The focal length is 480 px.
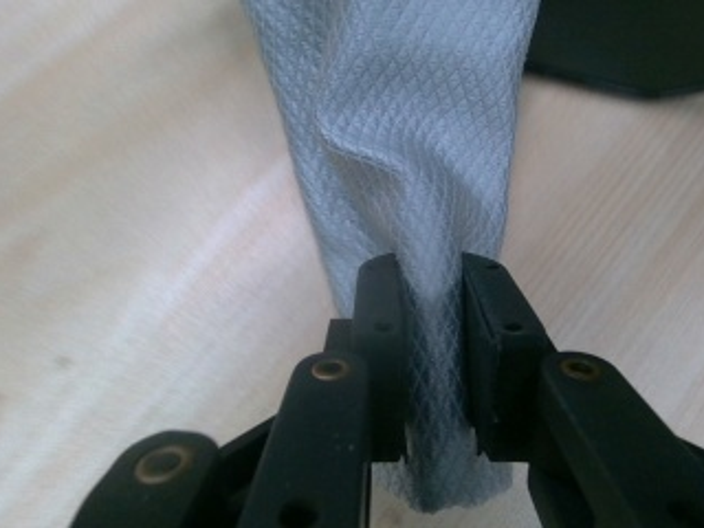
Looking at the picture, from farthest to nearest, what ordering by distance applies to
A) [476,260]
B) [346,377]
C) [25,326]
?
[25,326], [476,260], [346,377]

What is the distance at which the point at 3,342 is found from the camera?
0.116m

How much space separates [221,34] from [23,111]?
53mm

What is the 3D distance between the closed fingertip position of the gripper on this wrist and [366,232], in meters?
0.023

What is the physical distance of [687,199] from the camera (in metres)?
0.134

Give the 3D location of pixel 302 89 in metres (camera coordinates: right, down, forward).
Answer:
(-0.010, -0.036, 0.100)

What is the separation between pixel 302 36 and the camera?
0.323 ft

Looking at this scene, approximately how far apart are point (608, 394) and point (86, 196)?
12.2cm

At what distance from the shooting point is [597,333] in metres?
0.125

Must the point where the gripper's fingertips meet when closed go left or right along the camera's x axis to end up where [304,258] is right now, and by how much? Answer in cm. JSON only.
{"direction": "left", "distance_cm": 2.9}

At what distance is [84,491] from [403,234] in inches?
3.68

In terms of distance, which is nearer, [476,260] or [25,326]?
[476,260]

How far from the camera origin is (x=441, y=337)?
86 millimetres

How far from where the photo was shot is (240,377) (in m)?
0.118

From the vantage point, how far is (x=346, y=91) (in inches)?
3.60

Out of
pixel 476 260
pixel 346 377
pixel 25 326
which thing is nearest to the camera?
pixel 346 377

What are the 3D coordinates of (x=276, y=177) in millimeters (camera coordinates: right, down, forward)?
(-20, -23, 127)

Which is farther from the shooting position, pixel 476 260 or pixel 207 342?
pixel 207 342

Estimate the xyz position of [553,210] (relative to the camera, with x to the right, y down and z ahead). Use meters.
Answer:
(0.057, -0.015, 0.130)

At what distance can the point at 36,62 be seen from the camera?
12.8 centimetres

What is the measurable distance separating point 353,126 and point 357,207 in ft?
0.055

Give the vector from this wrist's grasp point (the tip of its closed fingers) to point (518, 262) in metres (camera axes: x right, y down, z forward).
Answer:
(0.028, -0.008, 0.014)

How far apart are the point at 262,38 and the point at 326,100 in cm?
2.2

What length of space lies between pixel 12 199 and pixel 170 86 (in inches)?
1.86

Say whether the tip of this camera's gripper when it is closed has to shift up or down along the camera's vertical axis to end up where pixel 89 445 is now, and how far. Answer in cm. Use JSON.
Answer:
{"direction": "down", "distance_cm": 3.4}

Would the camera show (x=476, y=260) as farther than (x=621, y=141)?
No

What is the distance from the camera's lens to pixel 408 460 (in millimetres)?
88
